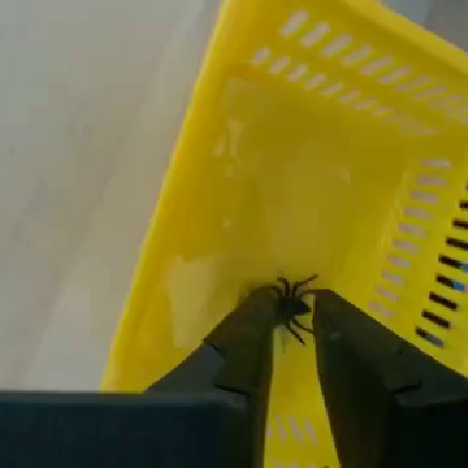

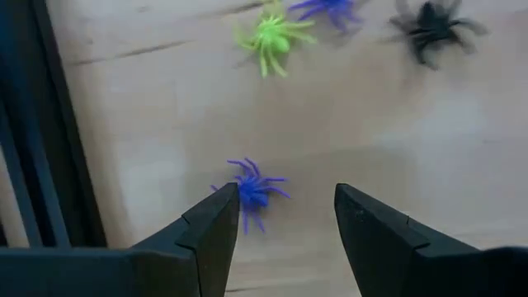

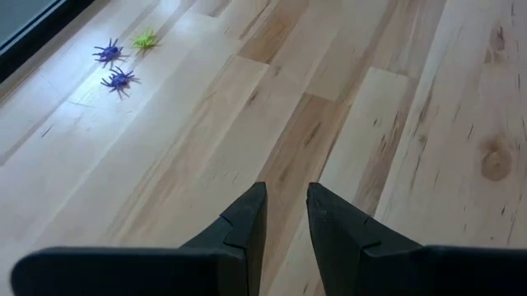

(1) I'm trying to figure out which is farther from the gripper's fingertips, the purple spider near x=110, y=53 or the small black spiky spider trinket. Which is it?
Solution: The purple spider
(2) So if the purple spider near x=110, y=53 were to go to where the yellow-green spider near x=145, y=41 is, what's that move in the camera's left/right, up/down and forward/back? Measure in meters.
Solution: Right by 0.04 m, up by 0.01 m and forward by 0.00 m
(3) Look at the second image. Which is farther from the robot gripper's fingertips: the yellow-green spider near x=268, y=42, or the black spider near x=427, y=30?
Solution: The black spider
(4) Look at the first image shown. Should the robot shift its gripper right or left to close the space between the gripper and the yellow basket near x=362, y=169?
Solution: Right
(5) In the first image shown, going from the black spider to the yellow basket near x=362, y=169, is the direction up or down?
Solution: Up
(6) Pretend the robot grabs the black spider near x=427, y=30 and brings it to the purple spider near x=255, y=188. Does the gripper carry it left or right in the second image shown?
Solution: Left
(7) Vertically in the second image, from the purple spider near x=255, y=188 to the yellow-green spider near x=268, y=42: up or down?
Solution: Up
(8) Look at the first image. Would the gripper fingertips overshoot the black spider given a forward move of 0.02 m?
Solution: No
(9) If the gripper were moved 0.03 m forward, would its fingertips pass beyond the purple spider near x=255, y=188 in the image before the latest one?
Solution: Yes
